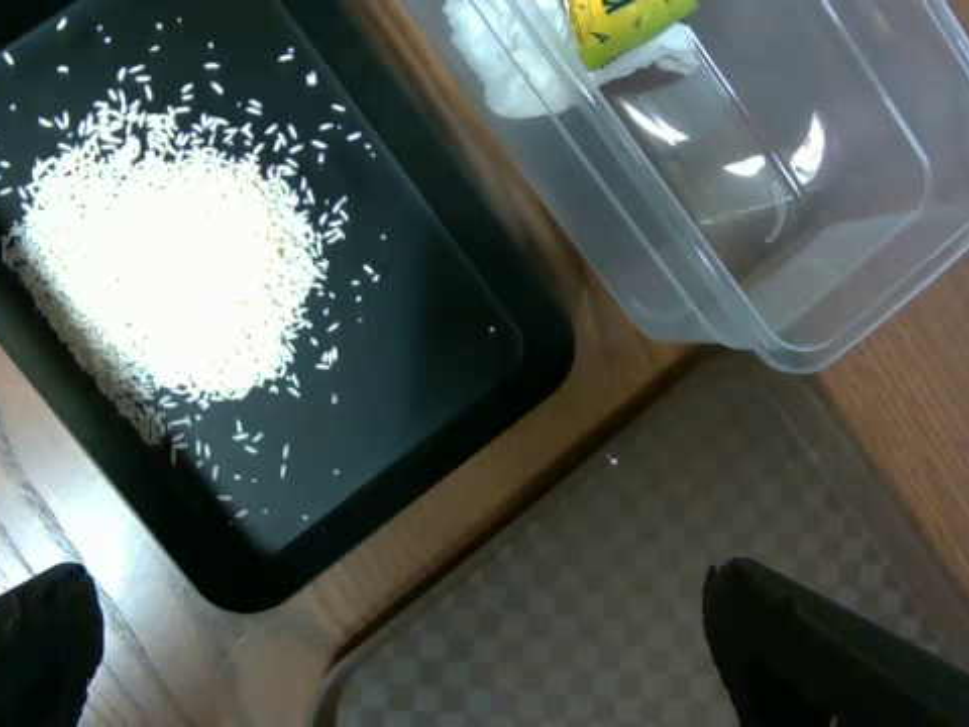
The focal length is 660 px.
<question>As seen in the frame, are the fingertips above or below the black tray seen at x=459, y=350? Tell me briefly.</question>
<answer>In the frame, the fingertips are below the black tray seen at x=459, y=350.</answer>
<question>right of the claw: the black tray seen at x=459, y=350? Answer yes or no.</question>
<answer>Yes.</answer>
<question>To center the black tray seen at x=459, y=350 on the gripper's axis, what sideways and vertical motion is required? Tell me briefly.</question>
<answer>Go 28 mm right and 57 mm down.</answer>
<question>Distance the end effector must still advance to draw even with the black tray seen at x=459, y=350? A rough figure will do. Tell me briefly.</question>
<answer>209 mm more.</answer>
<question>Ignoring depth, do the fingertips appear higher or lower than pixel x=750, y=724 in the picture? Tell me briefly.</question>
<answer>In the picture, the fingertips appear higher than pixel x=750, y=724.</answer>
